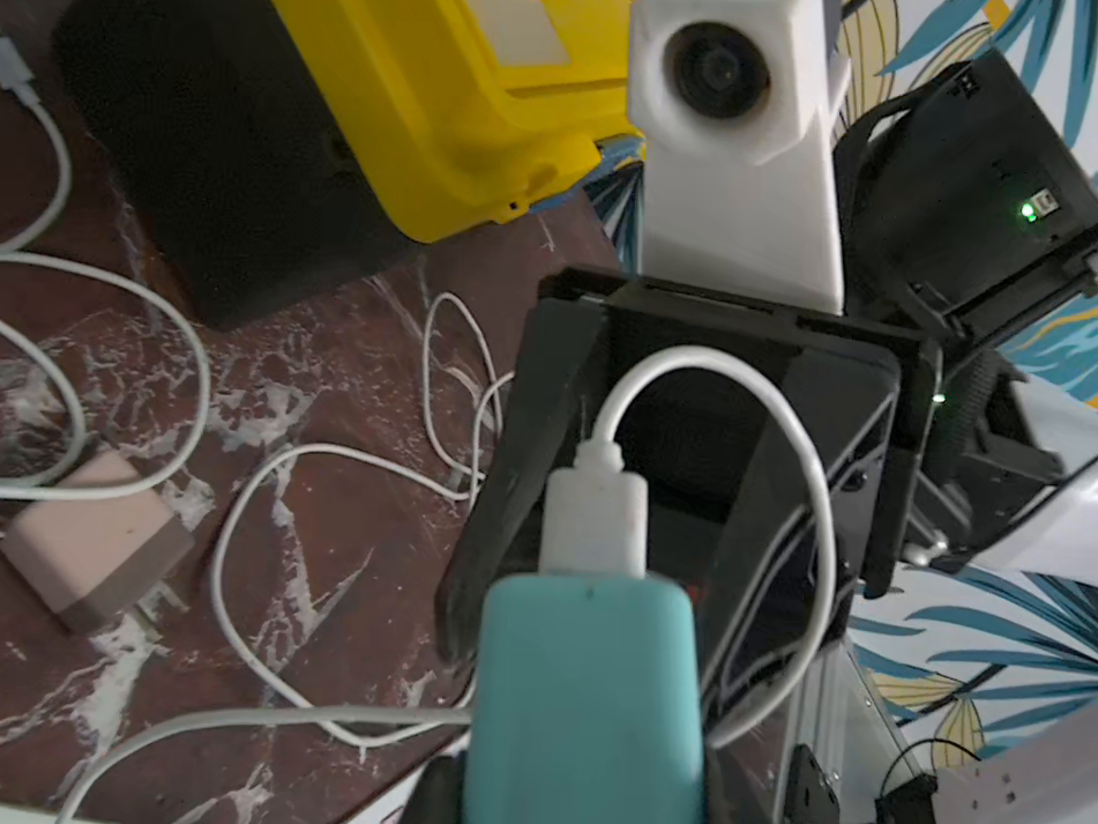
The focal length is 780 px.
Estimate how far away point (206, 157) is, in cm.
31.0
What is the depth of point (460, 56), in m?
0.26
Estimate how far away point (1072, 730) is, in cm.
44.6
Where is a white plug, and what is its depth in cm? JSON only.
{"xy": [576, 502], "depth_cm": 10.4}
